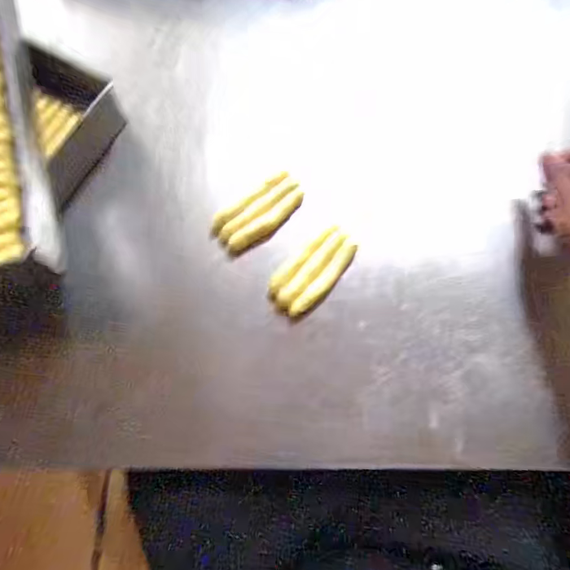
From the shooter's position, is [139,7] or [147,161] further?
[139,7]

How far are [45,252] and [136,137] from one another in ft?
0.62

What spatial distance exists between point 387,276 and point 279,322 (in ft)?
0.41

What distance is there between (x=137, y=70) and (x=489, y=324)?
504mm

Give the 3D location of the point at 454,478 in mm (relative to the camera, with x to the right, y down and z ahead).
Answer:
(156, 177, 369)

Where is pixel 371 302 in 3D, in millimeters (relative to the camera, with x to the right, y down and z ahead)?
(90, 19, 418)

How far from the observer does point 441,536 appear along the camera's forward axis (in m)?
0.35

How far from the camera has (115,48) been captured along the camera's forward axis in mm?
503

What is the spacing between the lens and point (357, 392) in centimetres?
39.5

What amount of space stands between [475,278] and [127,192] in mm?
394

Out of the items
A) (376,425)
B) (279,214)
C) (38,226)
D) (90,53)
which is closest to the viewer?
(38,226)

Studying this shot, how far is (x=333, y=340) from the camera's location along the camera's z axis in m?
0.41

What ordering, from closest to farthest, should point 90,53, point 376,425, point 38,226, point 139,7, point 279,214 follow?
point 38,226 → point 376,425 → point 279,214 → point 90,53 → point 139,7

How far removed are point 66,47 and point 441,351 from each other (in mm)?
549

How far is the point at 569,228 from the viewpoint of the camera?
0.37 meters

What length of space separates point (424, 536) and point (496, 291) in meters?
0.24

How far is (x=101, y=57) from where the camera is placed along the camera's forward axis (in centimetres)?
48.9

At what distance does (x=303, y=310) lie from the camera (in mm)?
409

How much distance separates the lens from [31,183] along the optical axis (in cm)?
34.4

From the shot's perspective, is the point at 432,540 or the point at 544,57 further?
the point at 544,57

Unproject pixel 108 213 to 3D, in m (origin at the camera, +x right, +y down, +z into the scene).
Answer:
(-0.196, -0.080, 0.448)

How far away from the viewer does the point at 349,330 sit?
412 mm

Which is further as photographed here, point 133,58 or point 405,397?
point 133,58
